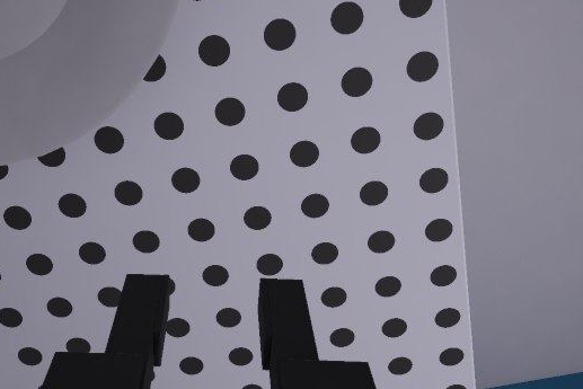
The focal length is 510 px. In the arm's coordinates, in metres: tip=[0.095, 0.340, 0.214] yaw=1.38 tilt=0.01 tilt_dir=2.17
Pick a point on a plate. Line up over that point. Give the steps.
Plate: pixel (11, 3)
Going straight down, the gripper lands at: (217, 131)
Error right in the picture ≈ -0.106 m
Error up in the picture ≈ 0.067 m
Picture right, in the arm's axes = (cos(yaw), sin(yaw)) = (cos(1.38), sin(1.38)) = (0.190, 0.982)
Picture up, in the arm's axes = (-sin(yaw), cos(yaw)) = (-0.982, 0.190)
Move = error right × picture right + error up × picture up = -0.106 × (0.190, 0.982) + 0.067 × (-0.982, 0.190) = (-0.086, -0.091) m
Target = tip + move = (0.095, 0.340) + (-0.086, -0.091) = (0.009, 0.249) m
Length of the move = √((-0.086)² + (-0.091)²) = 0.125 m
Lined up to begin with (within 0.02 m)? 0.125 ≥ 0.02, so no
